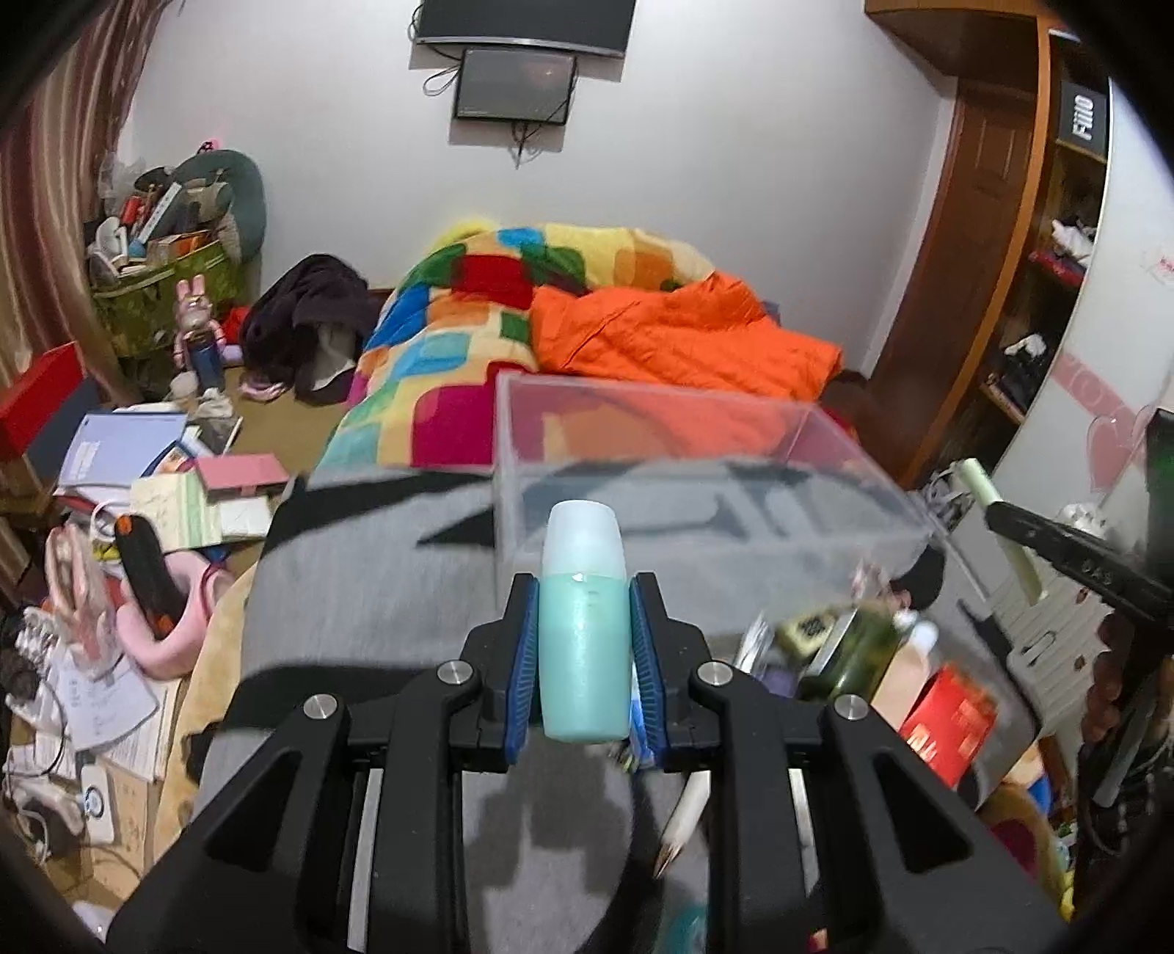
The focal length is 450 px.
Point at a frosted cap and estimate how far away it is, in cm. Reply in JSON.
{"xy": [583, 539], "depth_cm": 12.4}
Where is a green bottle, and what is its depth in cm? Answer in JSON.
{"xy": [852, 654], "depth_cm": 18.1}
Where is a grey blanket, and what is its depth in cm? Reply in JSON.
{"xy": [353, 610], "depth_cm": 20.3}
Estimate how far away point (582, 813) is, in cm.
14.5
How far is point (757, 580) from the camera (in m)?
0.205
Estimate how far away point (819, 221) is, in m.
1.645
